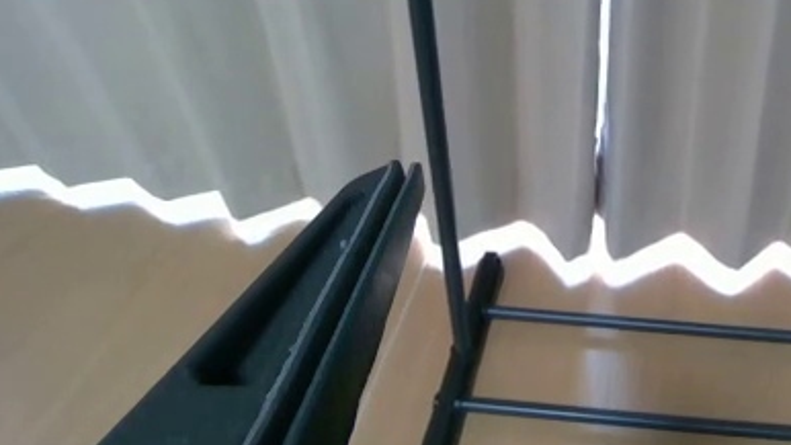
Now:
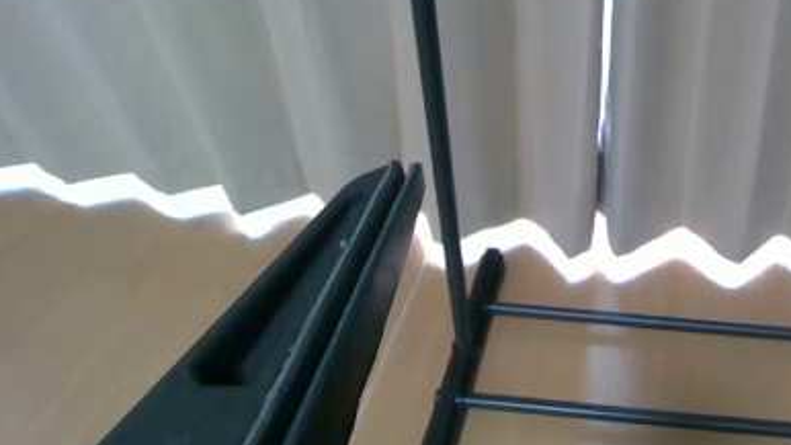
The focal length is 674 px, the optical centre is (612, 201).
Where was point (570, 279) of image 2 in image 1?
[568, 283]
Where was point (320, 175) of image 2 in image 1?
[318, 179]
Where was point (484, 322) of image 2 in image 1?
[483, 326]
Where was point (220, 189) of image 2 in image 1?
[217, 195]
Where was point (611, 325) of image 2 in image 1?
[609, 328]
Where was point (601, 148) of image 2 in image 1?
[599, 152]
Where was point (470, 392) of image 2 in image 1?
[468, 396]
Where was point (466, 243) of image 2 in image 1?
[464, 245]
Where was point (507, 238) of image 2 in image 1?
[505, 241]
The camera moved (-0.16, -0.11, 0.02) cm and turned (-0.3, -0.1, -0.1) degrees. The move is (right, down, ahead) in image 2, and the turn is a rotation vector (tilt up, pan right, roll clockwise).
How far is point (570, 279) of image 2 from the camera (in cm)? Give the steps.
In image 1: (568, 283)
Lens distortion: small
Without the rotation = (568, 283) rotated by (0.3, 0.1, 0.1) degrees = (569, 279)
Shift in x = 569 - 570 = -1 px, too small to triangulate
Estimated depth ≈ 106.7 cm
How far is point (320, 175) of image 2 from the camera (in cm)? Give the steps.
In image 1: (318, 179)
Lens distortion: small
Without the rotation = (318, 179) rotated by (0.3, 0.1, 0.1) degrees = (319, 175)
Shift in x = 319 - 320 = -1 px, too small to triangulate
Estimated depth ≈ 109.1 cm
